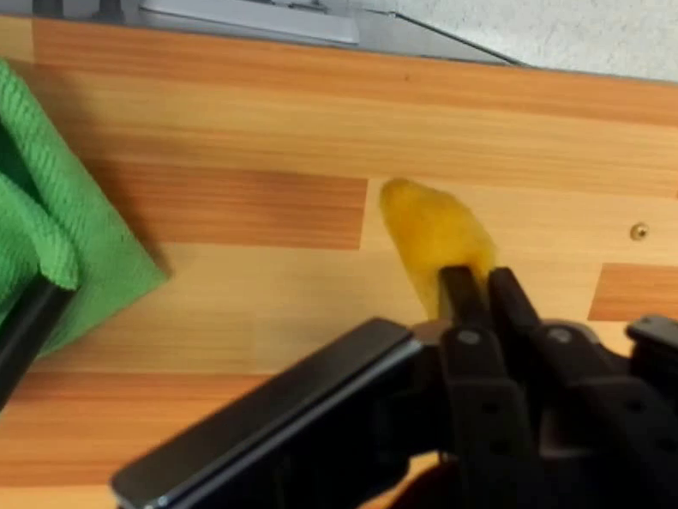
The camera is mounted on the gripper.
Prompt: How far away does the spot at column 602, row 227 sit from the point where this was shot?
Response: 248 mm

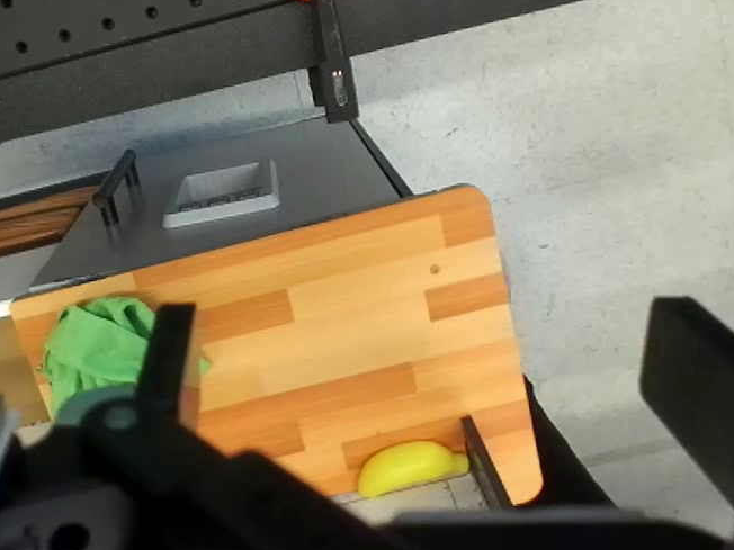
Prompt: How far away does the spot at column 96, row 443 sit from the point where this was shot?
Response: 106 mm

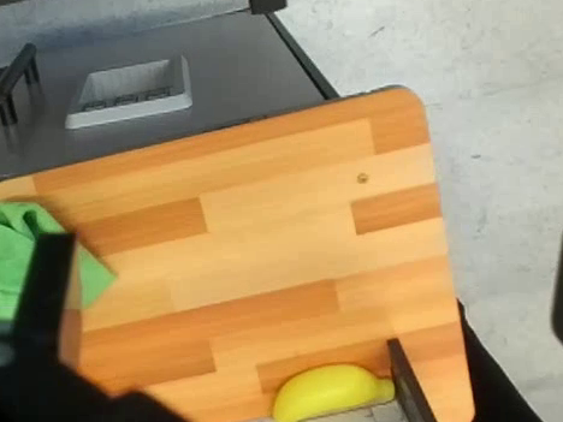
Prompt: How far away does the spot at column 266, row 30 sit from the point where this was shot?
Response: 992 mm

